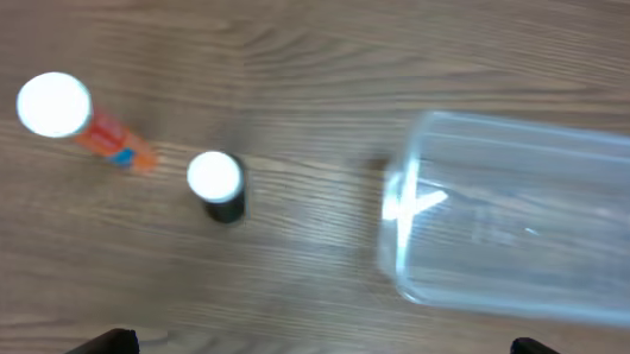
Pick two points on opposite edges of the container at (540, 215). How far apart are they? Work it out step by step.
Real size ≈ 18.6 cm
Opposite edges: (535, 316), (556, 127)
Size in the image = √((556 − 535)² + (316 − 127)²) = 190 px
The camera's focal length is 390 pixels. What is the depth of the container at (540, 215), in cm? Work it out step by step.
Distance from the camera = focal length × real size / size in the image = 390 × 18.6 / 190 = 38.2 cm
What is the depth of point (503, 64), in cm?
37.9
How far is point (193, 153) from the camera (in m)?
0.341
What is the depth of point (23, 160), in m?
0.326
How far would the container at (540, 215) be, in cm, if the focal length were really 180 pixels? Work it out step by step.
Distance from the camera = focal length × real size / size in the image = 180 × 18.6 / 190 = 17.6 cm
